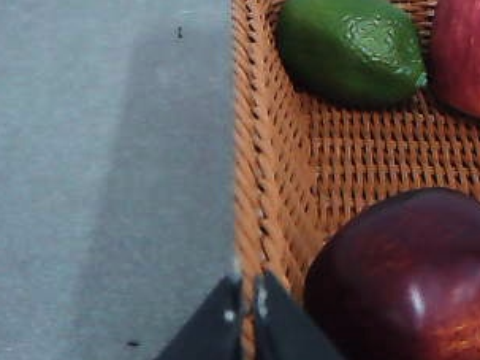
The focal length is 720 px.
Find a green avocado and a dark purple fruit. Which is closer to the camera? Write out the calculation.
Green avocado: pixel (349, 45), depth ≈ 34.4 cm
Dark purple fruit: pixel (422, 291), depth ≈ 19.4 cm
Comparison: 19.4 < 34.4
Answer: dark purple fruit
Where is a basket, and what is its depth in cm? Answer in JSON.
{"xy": [314, 159], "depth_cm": 33.4}
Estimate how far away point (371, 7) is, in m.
0.351
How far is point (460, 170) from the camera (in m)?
0.332
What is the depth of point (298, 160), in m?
0.309
